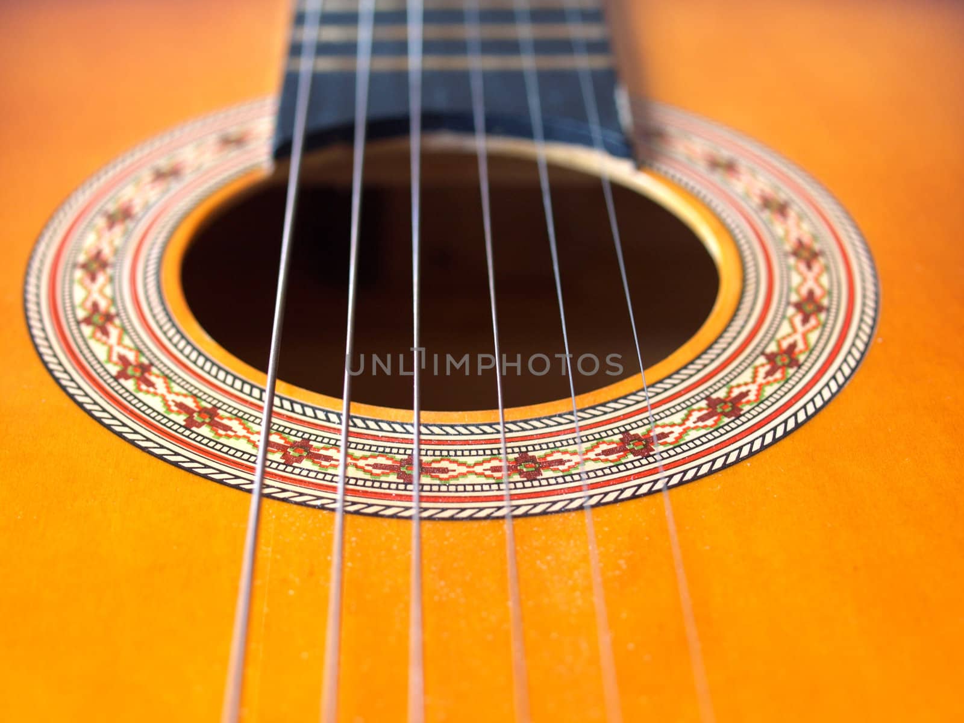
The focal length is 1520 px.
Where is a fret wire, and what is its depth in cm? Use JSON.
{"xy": [453, 62], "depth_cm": 28.0}
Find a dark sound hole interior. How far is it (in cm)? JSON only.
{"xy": [448, 284], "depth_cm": 24.3}
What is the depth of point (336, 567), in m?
0.20
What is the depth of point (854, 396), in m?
0.22
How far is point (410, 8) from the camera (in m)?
0.29
